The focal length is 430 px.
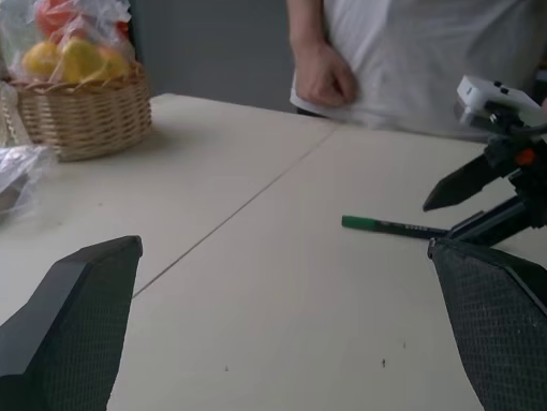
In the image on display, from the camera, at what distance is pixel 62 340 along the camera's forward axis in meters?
0.062

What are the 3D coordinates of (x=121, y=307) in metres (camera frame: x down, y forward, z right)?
(0.022, 0.087, -0.032)

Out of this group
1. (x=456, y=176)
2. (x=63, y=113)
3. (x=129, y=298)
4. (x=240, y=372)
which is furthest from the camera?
(x=63, y=113)

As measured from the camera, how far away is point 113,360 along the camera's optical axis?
0.081 metres

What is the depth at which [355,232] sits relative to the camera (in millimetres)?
392

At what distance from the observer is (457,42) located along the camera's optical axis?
2.136 feet

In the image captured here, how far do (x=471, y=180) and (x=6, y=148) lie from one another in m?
0.468

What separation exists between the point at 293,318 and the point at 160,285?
0.103 m

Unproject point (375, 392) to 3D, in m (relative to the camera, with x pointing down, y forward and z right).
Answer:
(0.108, 0.244, 0.059)

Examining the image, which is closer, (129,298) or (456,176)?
(129,298)

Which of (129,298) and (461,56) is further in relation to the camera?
(461,56)

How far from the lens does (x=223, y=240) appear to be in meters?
0.373

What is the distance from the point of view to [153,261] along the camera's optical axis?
1.116 feet

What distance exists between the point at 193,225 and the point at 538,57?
61.7cm

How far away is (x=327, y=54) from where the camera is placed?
2.342ft

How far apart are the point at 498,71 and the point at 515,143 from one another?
1.490 feet

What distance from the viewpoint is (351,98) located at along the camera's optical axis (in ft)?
2.382

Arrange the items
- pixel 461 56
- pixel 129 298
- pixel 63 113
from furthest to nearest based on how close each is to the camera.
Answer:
pixel 461 56 → pixel 63 113 → pixel 129 298

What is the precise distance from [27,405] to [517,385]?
79 mm

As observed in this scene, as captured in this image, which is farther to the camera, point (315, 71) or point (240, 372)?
point (315, 71)

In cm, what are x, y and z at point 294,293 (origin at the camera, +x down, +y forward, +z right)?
(6.6, 31.6, 1.5)

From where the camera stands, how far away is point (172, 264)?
1.117 feet

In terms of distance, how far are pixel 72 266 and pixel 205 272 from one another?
0.262 metres
